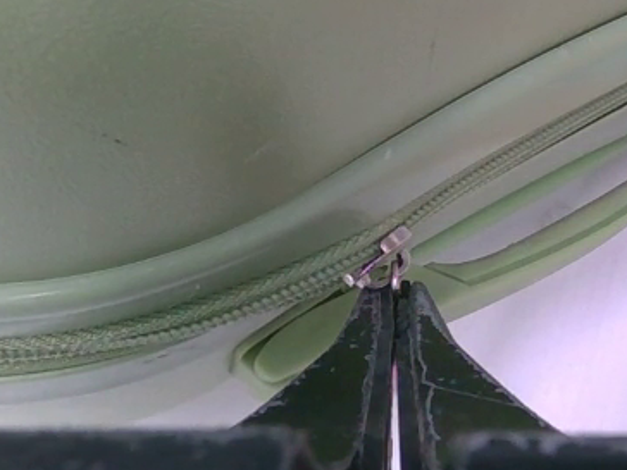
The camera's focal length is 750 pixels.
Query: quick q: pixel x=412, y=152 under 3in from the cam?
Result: no
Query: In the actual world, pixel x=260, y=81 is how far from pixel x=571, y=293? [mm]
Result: approximately 207mm
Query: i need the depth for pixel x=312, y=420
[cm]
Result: approximately 8.1cm
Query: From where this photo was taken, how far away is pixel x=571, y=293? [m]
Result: approximately 0.275m
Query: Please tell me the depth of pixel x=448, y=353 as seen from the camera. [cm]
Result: approximately 10.2cm
